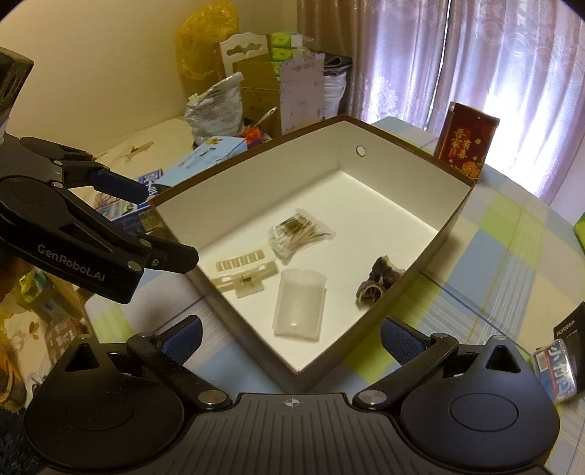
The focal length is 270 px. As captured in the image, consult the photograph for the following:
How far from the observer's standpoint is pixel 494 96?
2.894ft

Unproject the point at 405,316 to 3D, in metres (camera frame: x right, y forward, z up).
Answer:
(0.134, 0.286, -0.075)

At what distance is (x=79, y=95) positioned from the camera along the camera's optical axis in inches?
33.76

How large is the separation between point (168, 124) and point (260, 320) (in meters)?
1.398

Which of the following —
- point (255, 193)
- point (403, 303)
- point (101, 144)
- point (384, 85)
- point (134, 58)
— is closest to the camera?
point (403, 303)

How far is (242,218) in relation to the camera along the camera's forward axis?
0.363m

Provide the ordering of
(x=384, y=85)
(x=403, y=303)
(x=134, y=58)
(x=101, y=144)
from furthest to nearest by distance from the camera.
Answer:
(x=384, y=85)
(x=101, y=144)
(x=134, y=58)
(x=403, y=303)

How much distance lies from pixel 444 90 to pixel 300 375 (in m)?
1.495

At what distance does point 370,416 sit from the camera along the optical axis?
0.163 ft

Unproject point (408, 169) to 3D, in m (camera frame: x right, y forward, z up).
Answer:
(0.176, 0.361, 0.119)

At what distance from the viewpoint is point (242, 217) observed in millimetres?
362

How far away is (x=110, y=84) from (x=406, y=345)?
4.960ft

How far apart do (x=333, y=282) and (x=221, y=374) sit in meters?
0.162

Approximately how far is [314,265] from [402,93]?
1451mm

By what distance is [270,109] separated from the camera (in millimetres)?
1031

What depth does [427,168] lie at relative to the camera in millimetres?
336

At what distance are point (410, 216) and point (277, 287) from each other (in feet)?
0.748

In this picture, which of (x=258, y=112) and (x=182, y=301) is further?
(x=258, y=112)

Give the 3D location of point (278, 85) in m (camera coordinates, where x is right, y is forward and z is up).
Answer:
(-0.036, 0.947, 0.655)

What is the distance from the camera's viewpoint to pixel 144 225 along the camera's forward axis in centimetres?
70.2

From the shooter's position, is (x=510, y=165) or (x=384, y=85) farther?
(x=384, y=85)

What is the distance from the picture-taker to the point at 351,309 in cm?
29.5

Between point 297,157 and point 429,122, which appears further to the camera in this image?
point 429,122
